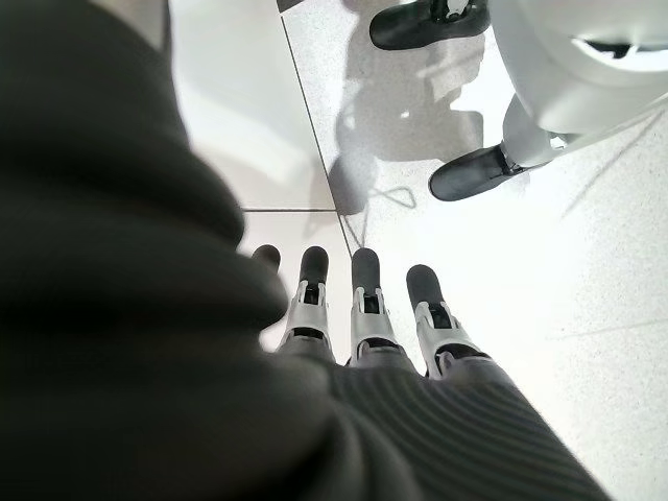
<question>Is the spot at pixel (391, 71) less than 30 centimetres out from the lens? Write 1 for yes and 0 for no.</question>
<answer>0</answer>
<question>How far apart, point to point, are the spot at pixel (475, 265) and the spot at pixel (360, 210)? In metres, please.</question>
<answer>0.207 metres.</answer>
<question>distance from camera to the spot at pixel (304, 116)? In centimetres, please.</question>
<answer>46.6 centimetres.</answer>
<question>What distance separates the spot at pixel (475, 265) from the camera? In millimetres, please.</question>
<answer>497 millimetres.</answer>
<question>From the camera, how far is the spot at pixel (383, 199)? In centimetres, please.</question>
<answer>53.3 centimetres.</answer>
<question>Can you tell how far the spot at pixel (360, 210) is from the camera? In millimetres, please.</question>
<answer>547 millimetres.</answer>
